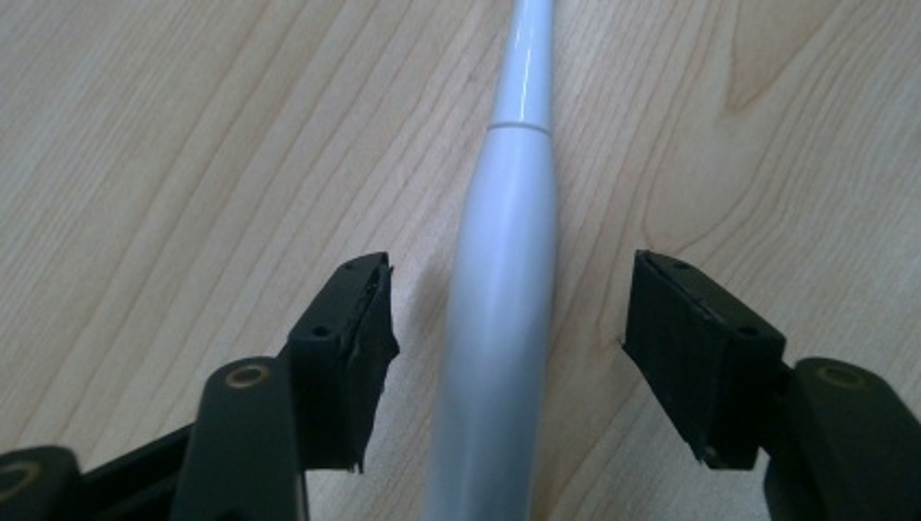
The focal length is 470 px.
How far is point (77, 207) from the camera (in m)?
0.140
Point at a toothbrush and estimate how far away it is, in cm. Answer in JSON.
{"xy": [489, 385], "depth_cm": 10.2}
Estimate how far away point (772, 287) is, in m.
0.117
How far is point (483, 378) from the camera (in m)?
0.103
